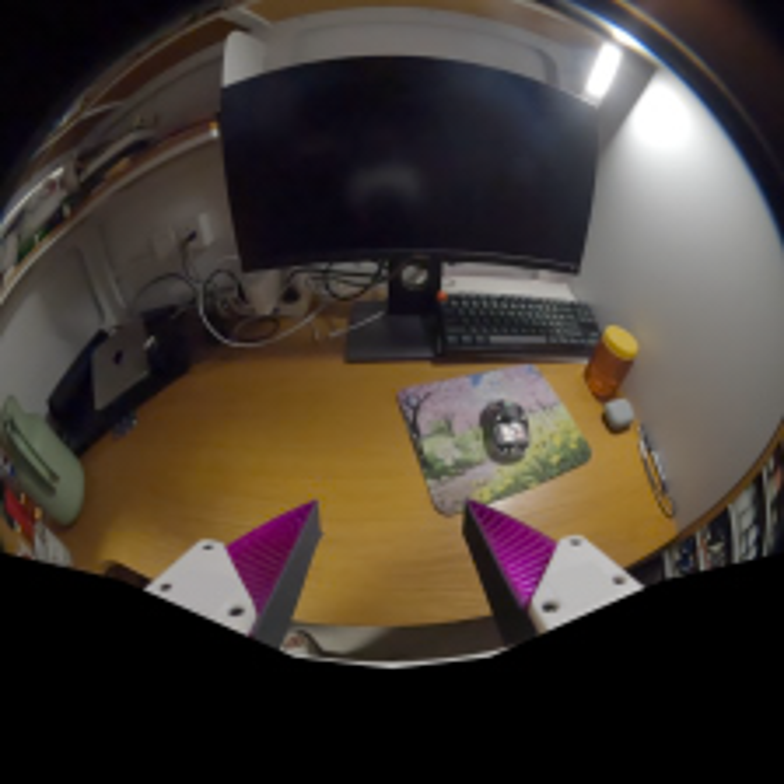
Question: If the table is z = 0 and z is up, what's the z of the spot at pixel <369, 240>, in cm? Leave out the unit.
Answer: 21.3

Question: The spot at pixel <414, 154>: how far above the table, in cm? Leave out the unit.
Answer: 34.1

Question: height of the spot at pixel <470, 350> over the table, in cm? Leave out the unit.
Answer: 3.3

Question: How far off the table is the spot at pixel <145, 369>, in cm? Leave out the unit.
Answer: 4.6

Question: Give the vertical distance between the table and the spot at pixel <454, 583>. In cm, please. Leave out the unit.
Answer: 0.0

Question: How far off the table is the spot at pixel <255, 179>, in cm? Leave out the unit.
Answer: 32.7

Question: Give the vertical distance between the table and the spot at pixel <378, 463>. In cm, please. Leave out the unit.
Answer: 0.0

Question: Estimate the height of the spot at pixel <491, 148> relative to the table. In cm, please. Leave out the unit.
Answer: 36.3

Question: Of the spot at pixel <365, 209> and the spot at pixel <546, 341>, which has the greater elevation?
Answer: spot at pixel <365, 209>

